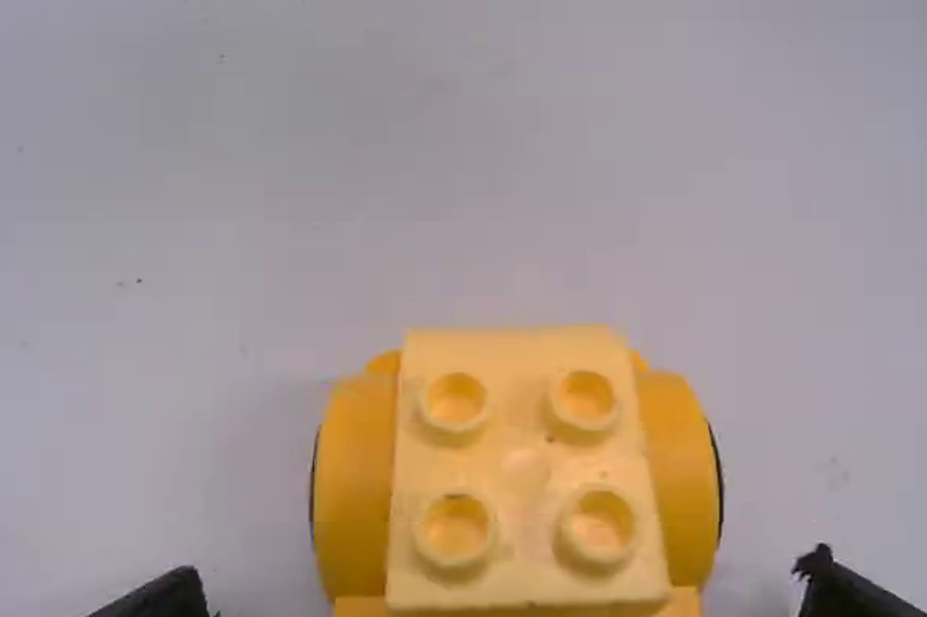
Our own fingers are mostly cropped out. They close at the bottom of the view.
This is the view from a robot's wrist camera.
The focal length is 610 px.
Prompt: Work out where to send the fingers, relative to themselves, to reach the pale yellow studded block.
Response: Head 2 mm to the right, 24 mm up and 13 mm back.

